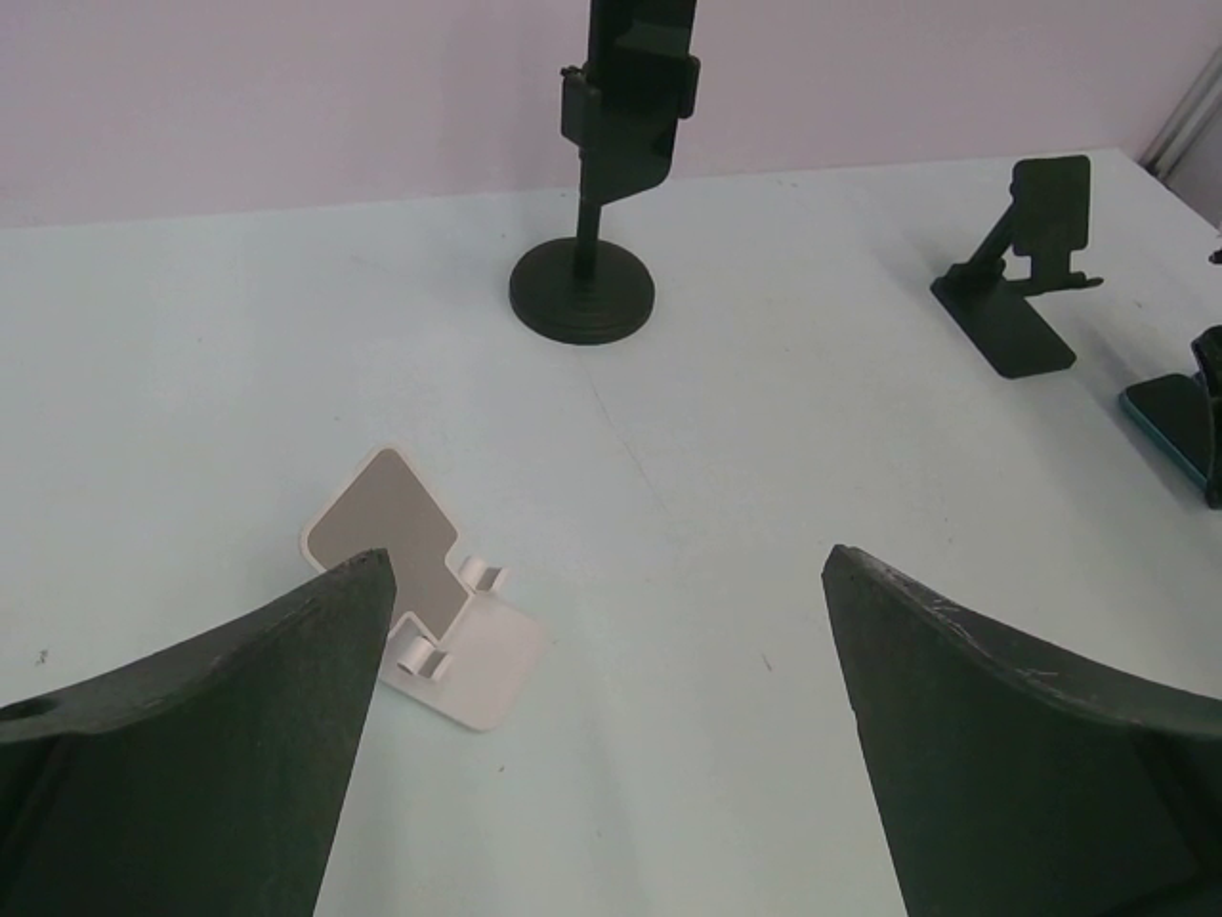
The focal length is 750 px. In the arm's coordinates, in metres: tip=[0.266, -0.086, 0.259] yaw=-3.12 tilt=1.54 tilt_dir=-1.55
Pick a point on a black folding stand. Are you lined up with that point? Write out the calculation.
Black folding stand: at (583, 291)
Going straight down, the gripper lands at: (570, 835)
Error right in the image ≈ -0.005 m
Error up in the image ≈ 0.373 m
Image right, in the arm's axes = (cos(yaw), sin(yaw)) = (cos(-3.12), sin(-3.12)) = (-1.000, -0.022)
Image up, in the arm's axes = (-sin(yaw), cos(yaw)) = (0.022, -1.000)
Move = error right × image right + error up × image up = -0.005 × (-1.000, -0.022) + 0.373 × (0.022, -1.000) = (0.013, -0.373) m
Target = tip + move = (0.266, -0.086) + (0.013, -0.373) = (0.279, -0.459) m
Length of the move = √(0.013² + (-0.373)²) = 0.373 m
Lined up (within 0.02 m)? 0.373 ≥ 0.02, so no
